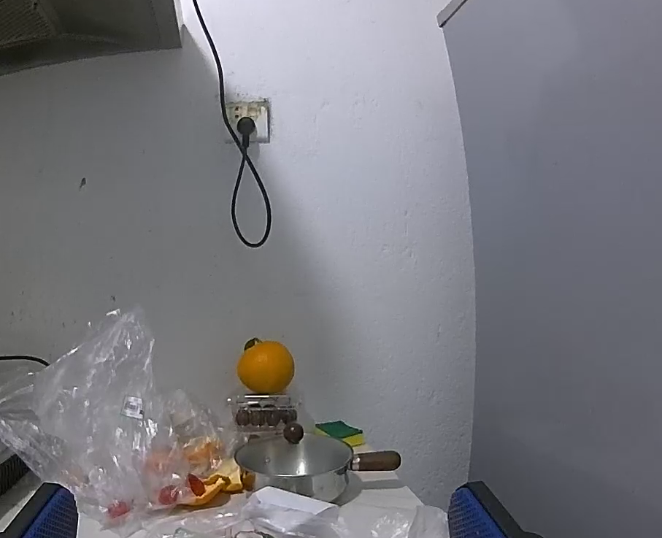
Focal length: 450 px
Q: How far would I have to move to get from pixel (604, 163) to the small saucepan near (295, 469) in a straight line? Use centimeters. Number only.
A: 54.0
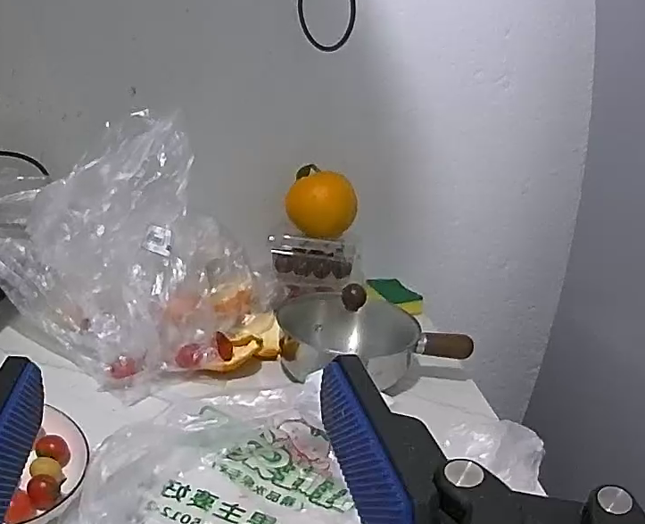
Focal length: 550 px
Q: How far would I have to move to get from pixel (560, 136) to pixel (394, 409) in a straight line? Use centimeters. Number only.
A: 57.6
